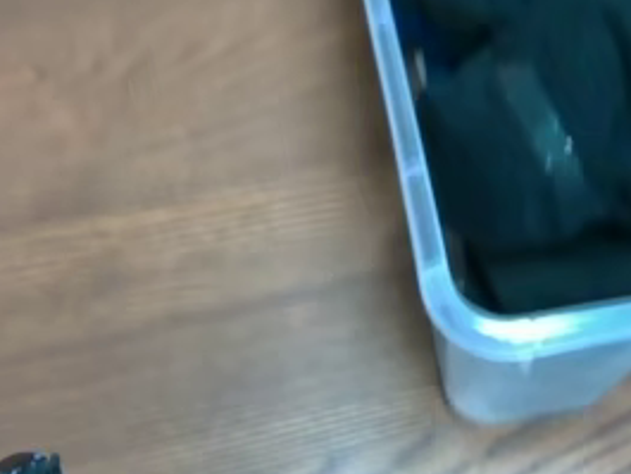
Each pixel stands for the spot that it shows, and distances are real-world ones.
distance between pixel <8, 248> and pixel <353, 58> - 8.9 inches
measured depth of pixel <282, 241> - 16.7 inches
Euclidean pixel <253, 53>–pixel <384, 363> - 8.9 inches
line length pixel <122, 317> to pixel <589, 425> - 9.3 inches
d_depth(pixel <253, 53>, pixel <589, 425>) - 5.7 inches
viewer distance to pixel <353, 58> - 19.3 inches
